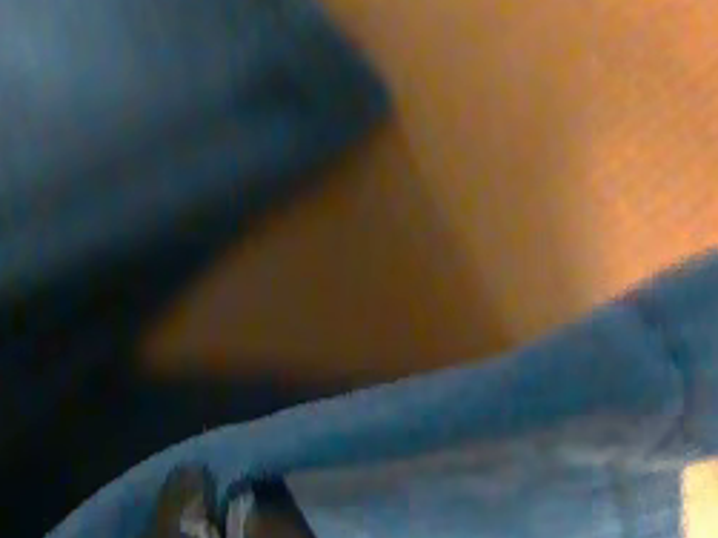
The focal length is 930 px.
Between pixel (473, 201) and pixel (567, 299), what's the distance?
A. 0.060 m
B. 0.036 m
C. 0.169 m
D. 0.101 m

B

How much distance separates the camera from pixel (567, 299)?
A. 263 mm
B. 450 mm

A

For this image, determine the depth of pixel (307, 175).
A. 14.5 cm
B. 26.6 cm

B

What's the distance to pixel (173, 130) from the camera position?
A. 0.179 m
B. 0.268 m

B

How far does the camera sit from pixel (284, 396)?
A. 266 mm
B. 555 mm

A

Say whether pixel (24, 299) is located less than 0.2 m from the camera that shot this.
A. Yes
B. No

B

